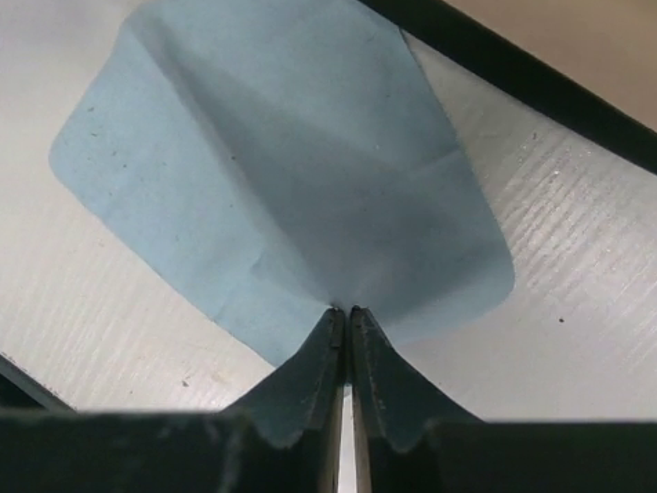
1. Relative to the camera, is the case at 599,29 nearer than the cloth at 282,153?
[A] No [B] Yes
[B]
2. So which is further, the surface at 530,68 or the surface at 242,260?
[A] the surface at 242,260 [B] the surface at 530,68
[A]
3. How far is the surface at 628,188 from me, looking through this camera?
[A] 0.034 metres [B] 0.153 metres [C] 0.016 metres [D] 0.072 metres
[B]
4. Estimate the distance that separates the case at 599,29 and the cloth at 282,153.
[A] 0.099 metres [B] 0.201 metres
[A]
